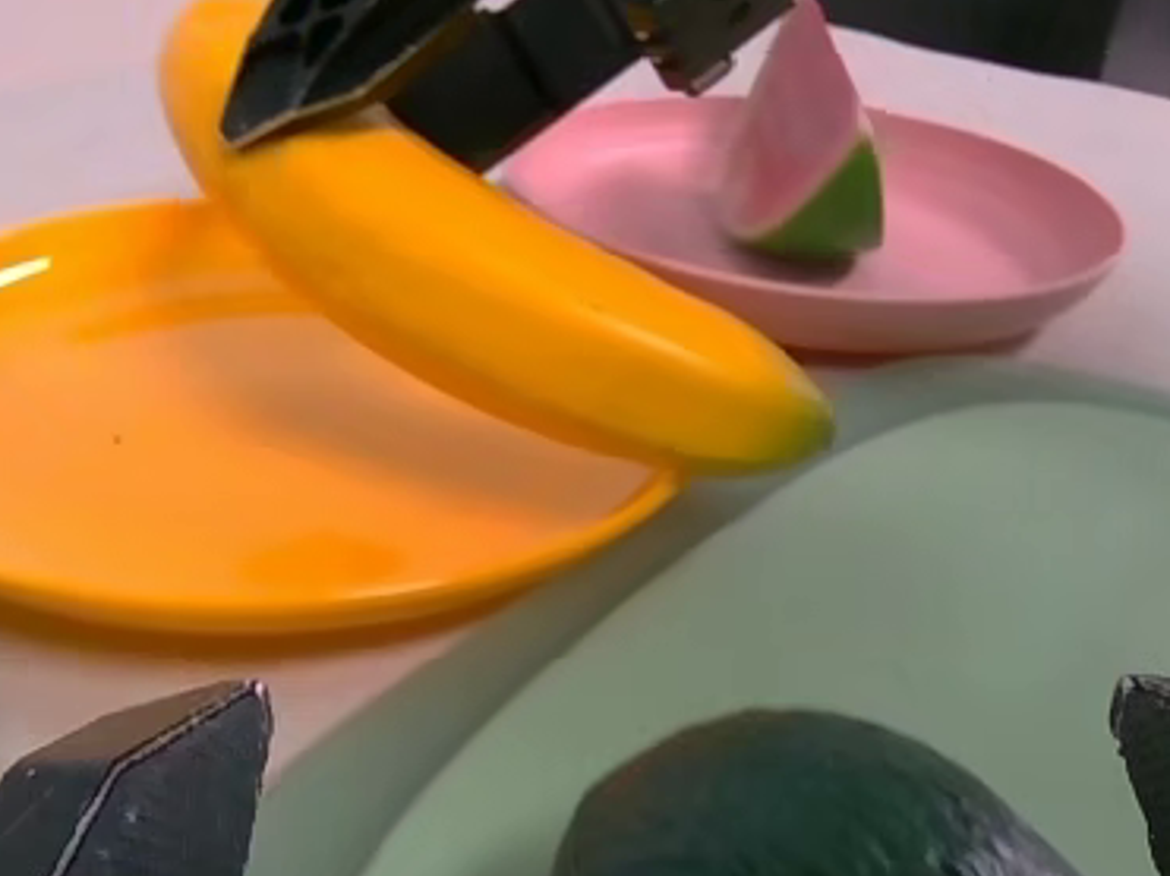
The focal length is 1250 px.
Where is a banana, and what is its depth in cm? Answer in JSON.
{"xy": [515, 316], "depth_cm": 22.4}
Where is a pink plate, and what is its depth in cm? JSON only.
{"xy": [1001, 237], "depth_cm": 40.6}
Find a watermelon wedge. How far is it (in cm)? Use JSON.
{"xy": [805, 184], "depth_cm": 35.5}
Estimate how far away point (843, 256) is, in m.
0.388
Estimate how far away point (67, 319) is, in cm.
31.4
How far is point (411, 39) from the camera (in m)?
0.210
